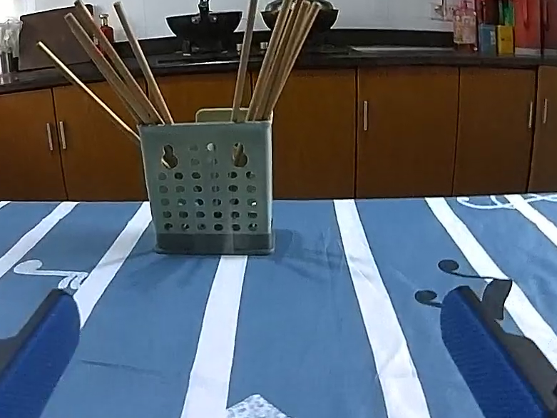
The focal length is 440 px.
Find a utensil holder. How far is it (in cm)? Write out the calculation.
Location: (205, 172)
Opposite edges: (146, 184), (272, 181)
Span in pixels = √((272 − 146)² + (184 − 181)²) = 126 px
Actual span ≈ 12.6 cm
Distance from the camera = focal length × actual span ÷ span in pixels = 440 × 12.6 ÷ 126 = 44.0 cm
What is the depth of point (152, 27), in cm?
196.5
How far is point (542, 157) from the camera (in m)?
1.600
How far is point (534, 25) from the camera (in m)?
1.608
